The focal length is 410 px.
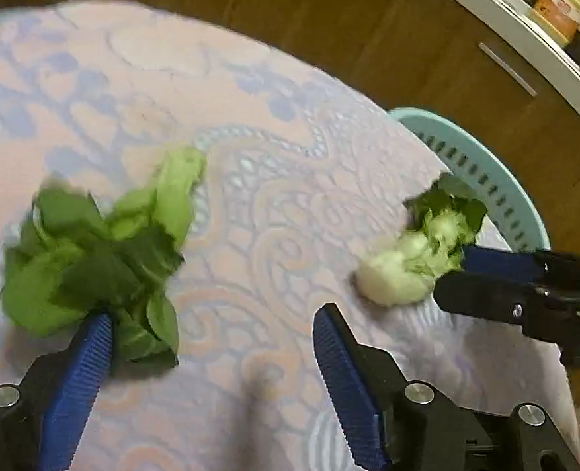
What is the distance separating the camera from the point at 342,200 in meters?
0.222

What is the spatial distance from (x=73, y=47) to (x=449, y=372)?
0.892ft

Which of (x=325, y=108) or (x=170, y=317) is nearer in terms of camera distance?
(x=170, y=317)

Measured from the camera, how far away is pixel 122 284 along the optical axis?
0.111 meters

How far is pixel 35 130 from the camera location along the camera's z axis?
15.2cm

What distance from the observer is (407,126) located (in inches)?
19.30

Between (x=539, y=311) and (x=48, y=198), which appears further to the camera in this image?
(x=539, y=311)

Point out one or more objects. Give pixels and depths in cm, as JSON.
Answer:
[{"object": "small scrap", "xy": [96, 258], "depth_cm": 10.7}]

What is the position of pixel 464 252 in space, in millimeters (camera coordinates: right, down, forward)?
(104, 11, 225)

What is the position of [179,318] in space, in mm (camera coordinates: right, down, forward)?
(-40, 31, 143)

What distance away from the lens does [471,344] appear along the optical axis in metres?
0.211

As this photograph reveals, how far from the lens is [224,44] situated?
0.848ft

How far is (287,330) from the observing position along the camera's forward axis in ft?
0.532

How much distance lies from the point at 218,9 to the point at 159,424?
1.451 feet

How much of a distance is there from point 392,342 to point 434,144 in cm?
41.9

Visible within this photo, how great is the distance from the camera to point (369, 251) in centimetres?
21.0

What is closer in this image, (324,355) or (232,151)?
(324,355)

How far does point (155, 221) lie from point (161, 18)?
18.7 cm
